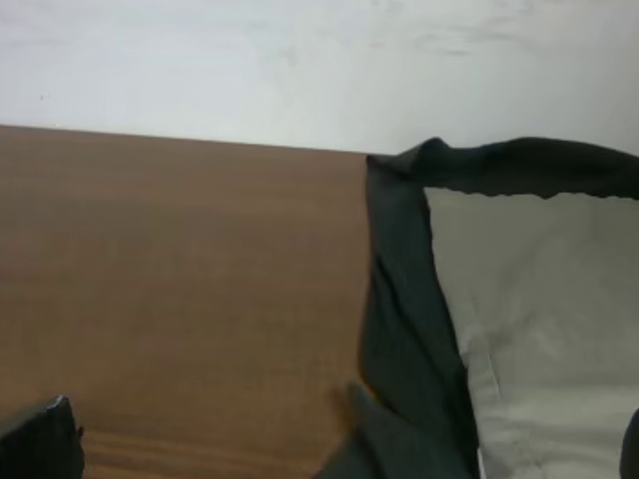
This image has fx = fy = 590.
- How far apart, point to point, are the surface at (360, 53) and the surface at (492, 443)? Reply in plain English.
- ~0.428 m
- How far apart, point to point, are the surface at (387, 191) and the surface at (252, 447)? Reply in plain English.
- ~0.303 m
- How far apart, point to point, are the surface at (468, 310) and the surface at (238, 173)? Reply in plain English.
- ~0.285 m
- Does the surface at (468, 310) fall at a range of less than 0.9 m from the camera? Yes or no?
- yes
- Say which is more distant from the camera: the surface at (492, 443) or the surface at (360, 53). Reply in plain English.
- The surface at (360, 53) is the more distant one.
